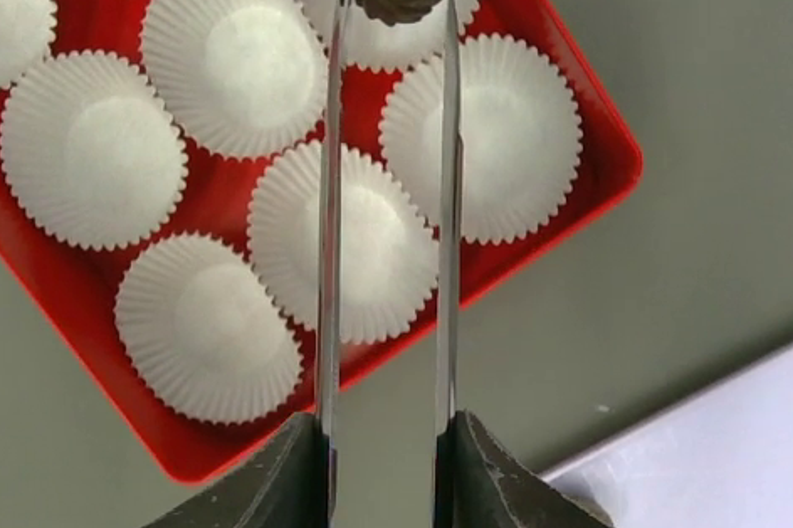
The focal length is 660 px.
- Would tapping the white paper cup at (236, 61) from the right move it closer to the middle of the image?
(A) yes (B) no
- (B) no
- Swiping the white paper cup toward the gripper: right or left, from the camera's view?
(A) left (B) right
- (B) right
